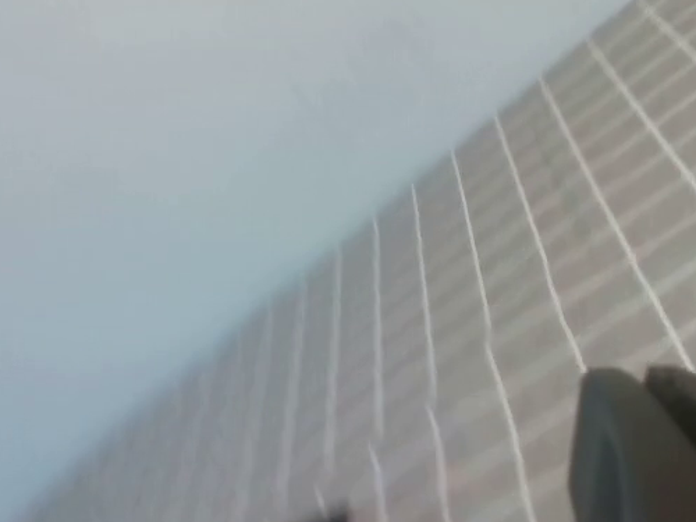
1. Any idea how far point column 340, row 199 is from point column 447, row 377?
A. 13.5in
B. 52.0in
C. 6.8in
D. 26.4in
A
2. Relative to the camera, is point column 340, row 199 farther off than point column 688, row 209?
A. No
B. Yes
B
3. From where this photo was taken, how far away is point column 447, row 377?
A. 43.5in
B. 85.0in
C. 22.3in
C
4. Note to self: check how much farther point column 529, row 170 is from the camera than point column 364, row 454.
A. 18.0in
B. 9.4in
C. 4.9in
C
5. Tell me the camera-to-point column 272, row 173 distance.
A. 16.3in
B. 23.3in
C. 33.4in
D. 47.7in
C
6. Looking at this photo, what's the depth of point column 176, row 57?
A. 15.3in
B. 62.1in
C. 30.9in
C
